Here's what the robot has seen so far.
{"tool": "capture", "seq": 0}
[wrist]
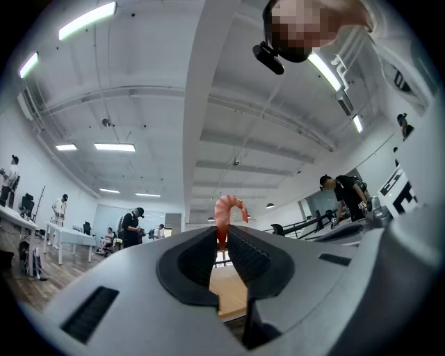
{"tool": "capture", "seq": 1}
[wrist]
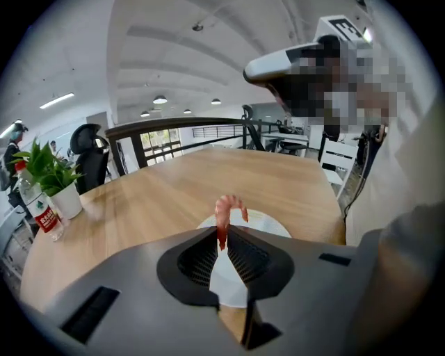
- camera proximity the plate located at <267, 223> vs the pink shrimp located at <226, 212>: The pink shrimp.
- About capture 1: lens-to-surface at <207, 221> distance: 0.19 meters.
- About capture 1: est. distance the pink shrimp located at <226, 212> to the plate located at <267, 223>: 0.12 meters.
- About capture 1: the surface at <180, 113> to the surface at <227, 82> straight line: 4.11 meters.
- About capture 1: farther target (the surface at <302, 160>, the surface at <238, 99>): The surface at <238, 99>.
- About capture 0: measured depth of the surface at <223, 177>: 5.07 meters.
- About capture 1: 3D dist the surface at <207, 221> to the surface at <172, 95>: 7.80 meters.
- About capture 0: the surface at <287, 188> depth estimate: 6.48 meters.
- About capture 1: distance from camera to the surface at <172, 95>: 5.22 meters.
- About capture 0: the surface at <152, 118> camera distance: 2.32 meters.
